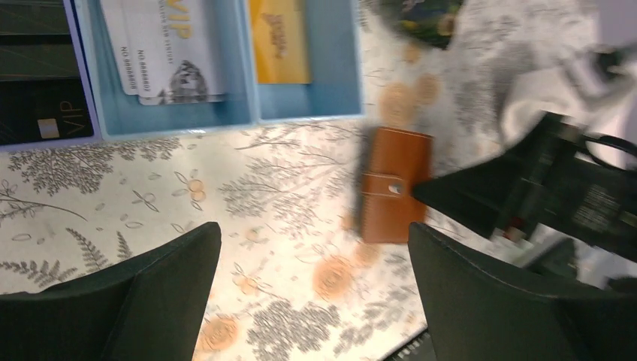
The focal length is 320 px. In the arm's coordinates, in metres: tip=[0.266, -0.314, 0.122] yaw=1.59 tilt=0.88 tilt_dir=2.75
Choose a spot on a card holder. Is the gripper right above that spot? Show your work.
Card holder: pixel (399, 168)
Where the gripper would land: (251, 195)
Offset right in the picture ≈ 0.128 m
Offset up in the picture ≈ 0.022 m
Picture right, in the arm's axes = (cos(yaw), sin(yaw)) = (cos(1.59), sin(1.59)) = (-0.019, 1.000)
Picture up, in the arm's axes = (-sin(yaw), cos(yaw)) = (-1.000, -0.019)
Move = offset right × picture right + offset up × picture up = 0.128 × (-0.019, 1.000) + 0.022 × (-1.000, -0.019) = (-0.024, 0.128) m
Target = tip + move = (0.266, -0.314) + (-0.024, 0.128) = (0.242, -0.186) m
Length of the move = √((-0.024)² + 0.128²) = 0.130 m
Lined up (within 0.02 m)? 0.130 ≥ 0.02, so no
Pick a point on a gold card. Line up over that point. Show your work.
Gold card: pixel (277, 15)
Where the gripper would land: (251, 195)
Offset right in the picture ≈ 0.018 m
Offset up in the picture ≈ 0.137 m
Picture right, in the arm's axes = (cos(yaw), sin(yaw)) = (cos(1.59), sin(1.59)) = (-0.019, 1.000)
Picture up, in the arm's axes = (-sin(yaw), cos(yaw)) = (-1.000, -0.019)
Move = offset right × picture right + offset up × picture up = 0.018 × (-0.019, 1.000) + 0.137 × (-1.000, -0.019) = (-0.137, 0.015) m
Target = tip + move = (0.266, -0.314) + (-0.137, 0.015) = (0.129, -0.299) m
Length of the move = √((-0.137)² + 0.015²) = 0.138 m
Lined up to begin with (within 0.02 m)? 0.138 ≥ 0.02, so no
